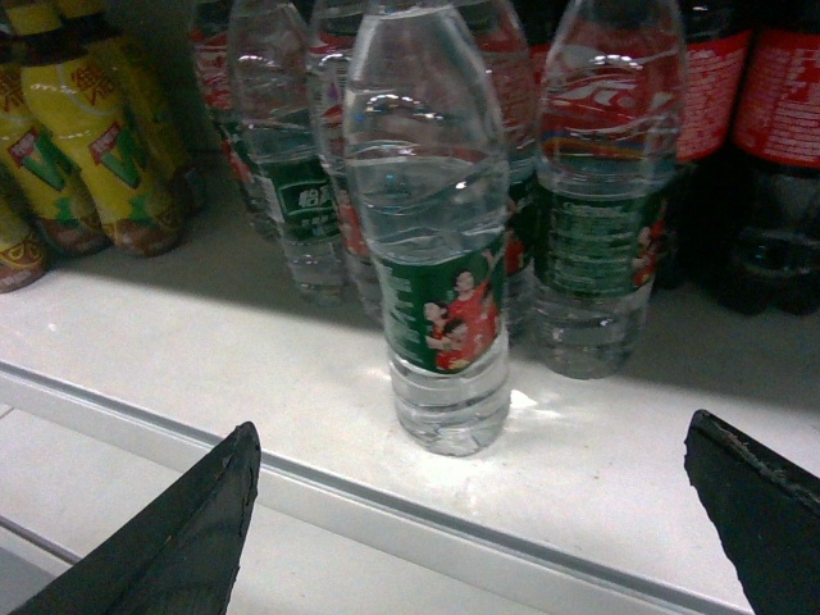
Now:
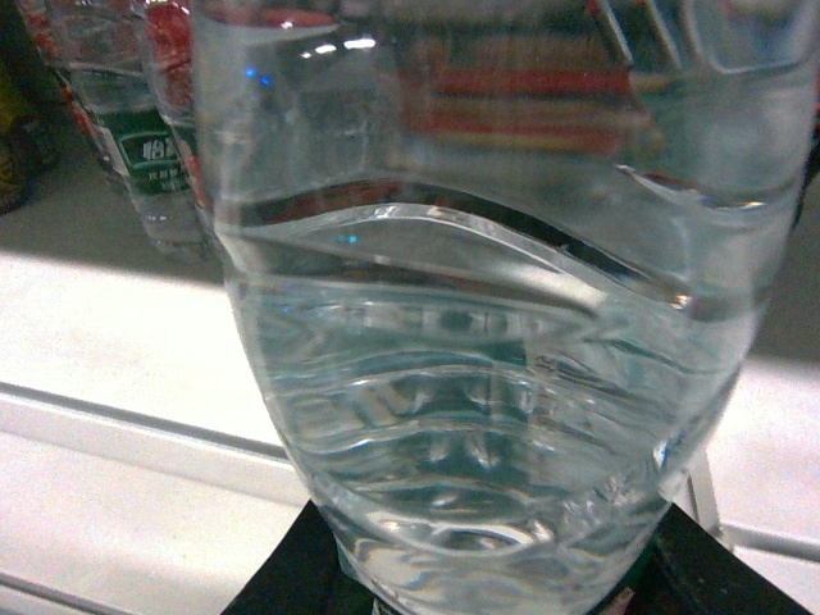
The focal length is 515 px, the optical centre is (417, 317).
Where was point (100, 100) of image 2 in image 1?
[265, 153]
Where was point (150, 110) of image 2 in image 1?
[310, 161]
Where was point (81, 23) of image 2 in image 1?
[257, 82]
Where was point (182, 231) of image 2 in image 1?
[326, 275]
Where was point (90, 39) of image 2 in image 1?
[263, 96]
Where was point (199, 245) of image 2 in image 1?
[339, 288]
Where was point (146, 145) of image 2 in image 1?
[303, 193]
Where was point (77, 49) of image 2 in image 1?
[250, 106]
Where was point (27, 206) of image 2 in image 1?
[181, 247]
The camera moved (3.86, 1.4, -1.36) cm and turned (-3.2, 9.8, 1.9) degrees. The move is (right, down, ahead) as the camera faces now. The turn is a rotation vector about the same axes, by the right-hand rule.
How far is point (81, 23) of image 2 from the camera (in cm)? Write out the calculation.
In image 1: (257, 82)
Lens distortion: small
Without the rotation = (257, 82) rotated by (3.2, -9.8, -1.9) degrees = (138, 34)
Parallax in x = 138 - 81 = 57 px
Pixels from centre = 138 - 417 = -279 px
Depth = (focal length × move right - pixels from centre × move ahead) / parallax = (515 × 3.86 - (-279) × (-1.36)) / 57 = (1987.9 - 379.44) / 57 = 1608.46 / 57 = 28.2 cm
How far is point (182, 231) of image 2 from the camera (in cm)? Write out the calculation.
In image 1: (326, 275)
Lens distortion: small
Without the rotation = (326, 275) rotated by (3.2, -9.8, -1.9) degrees = (229, 248)
Parallax in x = 229 - 182 = 47 px
Pixels from centre = 229 - 417 = -188 px
Depth = (focal length × move right - pixels from centre × move ahead) / parallax = (515 × 3.86 - (-188) × (-1.36)) / 47 = (1987.9 - 255.68) / 47 = 1732.22 / 47 = 36.9 cm
